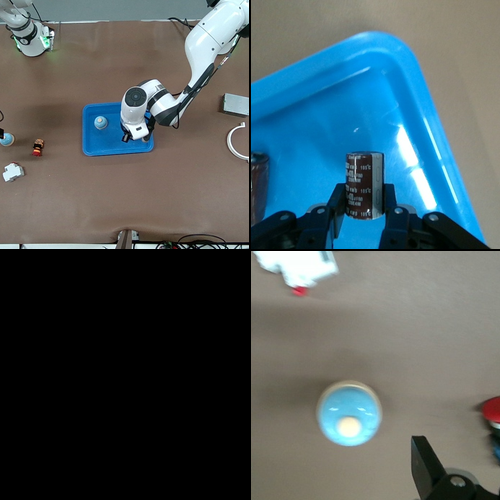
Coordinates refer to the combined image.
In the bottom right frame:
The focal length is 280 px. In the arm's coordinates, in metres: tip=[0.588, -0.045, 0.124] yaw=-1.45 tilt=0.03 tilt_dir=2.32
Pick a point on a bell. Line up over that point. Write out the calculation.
Bell: at (348, 412)
Where the gripper would land: (338, 380)
Error right in the picture ≈ 0.011 m
Error up in the picture ≈ -0.024 m
Picture right, in the arm's axes = (cos(yaw), sin(yaw)) = (cos(-1.45), sin(-1.45)) = (0.121, -0.993)
Picture up, in the arm's axes = (-sin(yaw), cos(yaw)) = (0.993, 0.121)
Move = error right × picture right + error up × picture up = 0.011 × (0.121, -0.993) + (-0.024) × (0.993, 0.121) = (-0.023, -0.014) m
Goal = tip + move = (0.588, -0.045) + (-0.023, -0.014) = (0.565, -0.059) m
Distance to move = √((-0.023)² + (-0.014)²) = 0.027 m
Lined up before moving (within 0.02 m)? 0.027 ≥ 0.02, so no
